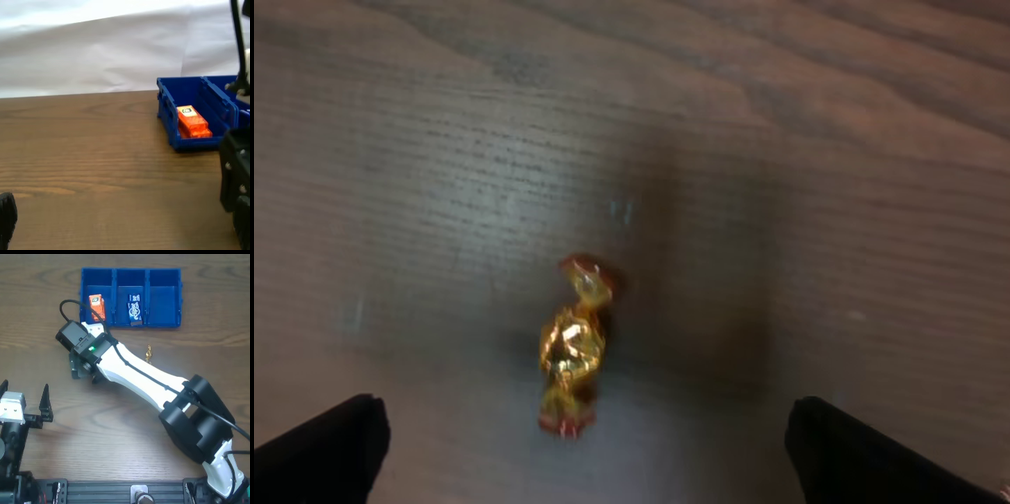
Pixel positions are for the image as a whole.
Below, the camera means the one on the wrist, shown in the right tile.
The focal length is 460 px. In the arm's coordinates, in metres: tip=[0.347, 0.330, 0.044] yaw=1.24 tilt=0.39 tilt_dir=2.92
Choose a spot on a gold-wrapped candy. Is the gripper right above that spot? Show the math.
Gold-wrapped candy: pixel (572, 343)
Where the gripper would land: (603, 339)
Offset right in the image ≈ -0.010 m
Offset up in the image ≈ -0.002 m
Image right, in the arm's axes = (cos(yaw), sin(yaw)) = (cos(1.24), sin(1.24)) = (0.325, 0.946)
Image up, in the arm's axes = (-sin(yaw), cos(yaw)) = (-0.946, 0.325)
Move = offset right * image right + offset up * image up = -0.010 * (0.325, 0.946) + (-0.002) * (-0.946, 0.325) = (-0.001, -0.010) m
Goal = tip + move = (0.347, 0.330) + (-0.001, -0.010) = (0.346, 0.320) m
Length of the move = sqrt((-0.001)^2 + (-0.010)^2) = 0.010 m
Lined up (within 0.02 m)? 0.010 < 0.02, so yes
